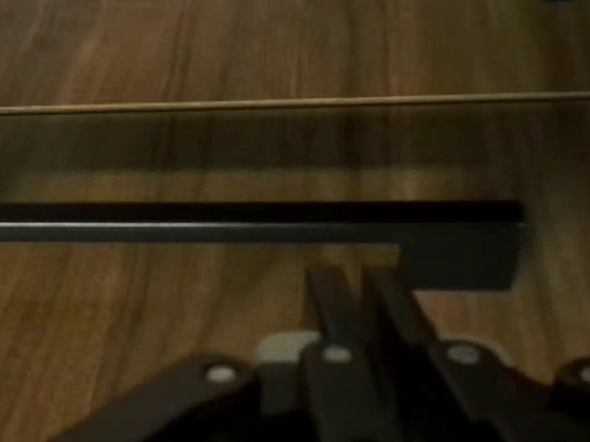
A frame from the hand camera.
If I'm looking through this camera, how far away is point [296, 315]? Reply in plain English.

10.1 in or so.

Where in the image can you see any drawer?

[41, 365]

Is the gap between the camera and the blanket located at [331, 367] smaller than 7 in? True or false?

I don't see the blanket anywhere in the frame.

